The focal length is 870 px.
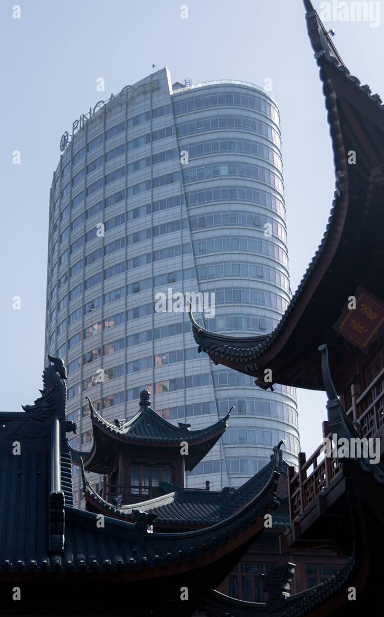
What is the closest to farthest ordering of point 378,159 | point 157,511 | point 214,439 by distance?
1. point 378,159
2. point 157,511
3. point 214,439

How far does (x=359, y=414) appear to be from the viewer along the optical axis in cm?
1437

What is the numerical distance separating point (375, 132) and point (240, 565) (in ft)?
66.8

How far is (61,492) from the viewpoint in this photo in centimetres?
1426

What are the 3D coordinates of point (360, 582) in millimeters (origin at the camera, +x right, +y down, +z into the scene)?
(2427, 3942, 12412)

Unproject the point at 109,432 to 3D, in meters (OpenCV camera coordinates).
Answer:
(-3.20, 4.80, 33.34)

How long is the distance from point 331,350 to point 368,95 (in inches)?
250

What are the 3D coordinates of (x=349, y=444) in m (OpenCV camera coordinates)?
(1.72, 1.48, 9.43)

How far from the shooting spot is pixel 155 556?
13.3 m

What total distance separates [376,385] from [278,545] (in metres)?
17.8

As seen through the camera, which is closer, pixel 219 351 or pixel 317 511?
pixel 317 511

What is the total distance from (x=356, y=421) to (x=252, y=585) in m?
17.1

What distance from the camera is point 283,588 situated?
820 inches

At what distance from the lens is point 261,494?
13.2 meters

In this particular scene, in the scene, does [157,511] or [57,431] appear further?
[157,511]

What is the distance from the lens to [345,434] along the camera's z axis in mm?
9678

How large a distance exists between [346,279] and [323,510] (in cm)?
401

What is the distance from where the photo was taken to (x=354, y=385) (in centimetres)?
1656

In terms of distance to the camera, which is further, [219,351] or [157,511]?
[157,511]

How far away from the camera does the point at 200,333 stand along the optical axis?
1987 cm

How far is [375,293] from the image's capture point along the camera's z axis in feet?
49.1

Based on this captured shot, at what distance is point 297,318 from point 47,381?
5.33 m

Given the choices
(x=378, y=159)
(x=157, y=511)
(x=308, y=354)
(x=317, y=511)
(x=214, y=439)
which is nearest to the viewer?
(x=378, y=159)
